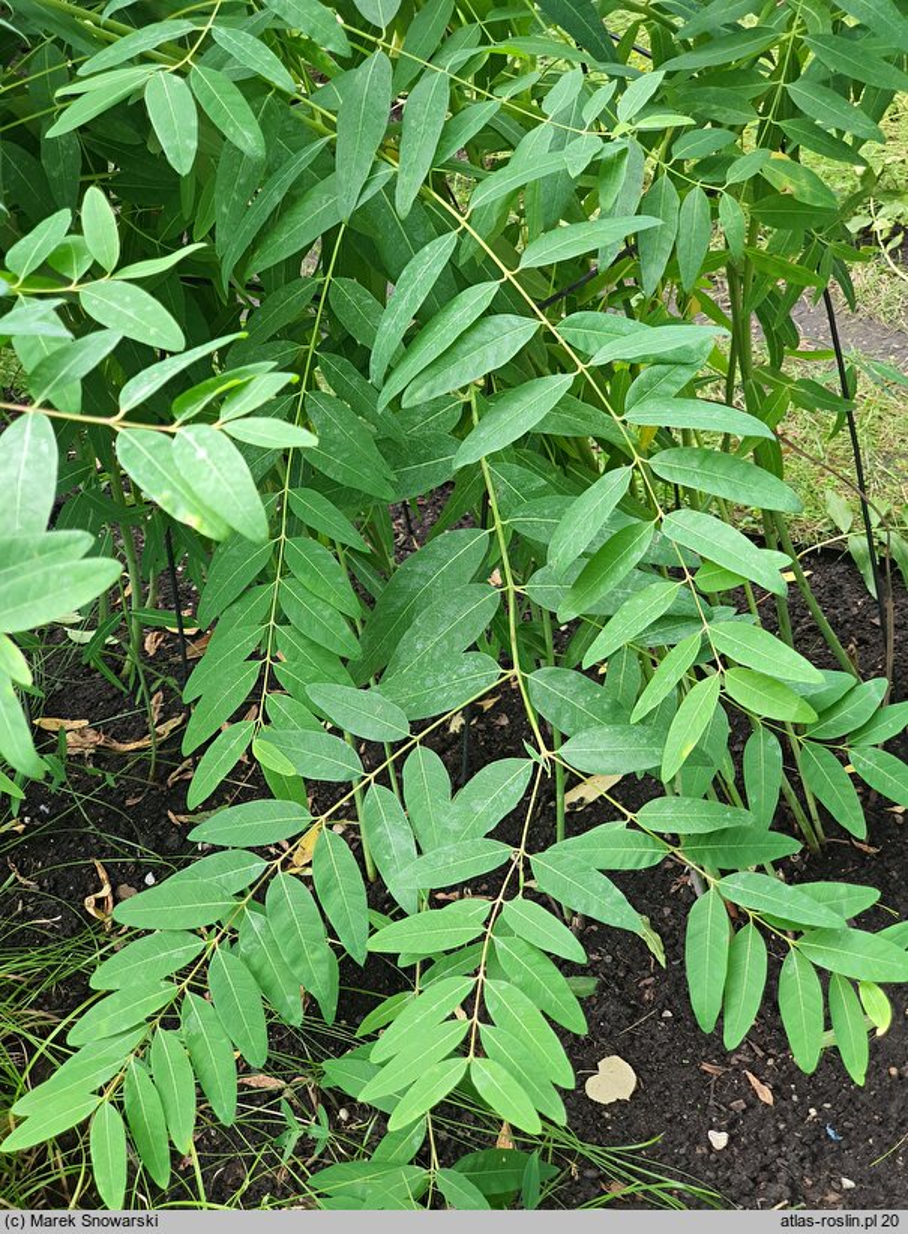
A straight line from the surface at (122, 832) to the surface at (170, 98) would be forty inches long.
Between the green leaf seen at (360, 126) and the black metal stake seen at (859, 467), the one more in the foreground is the green leaf.
Measured from the camera, the surface at (583, 874) is forty-five inches away.
The distance of the black metal stake seen at (859, 467) from the green leaf seen at (360, 126) is about twenty-seven inches.
From the lens, the surface at (122, 832) is about seventy-eight inches away.
Looking through the camera, the surface at (535, 1012) is about forty-four inches away.
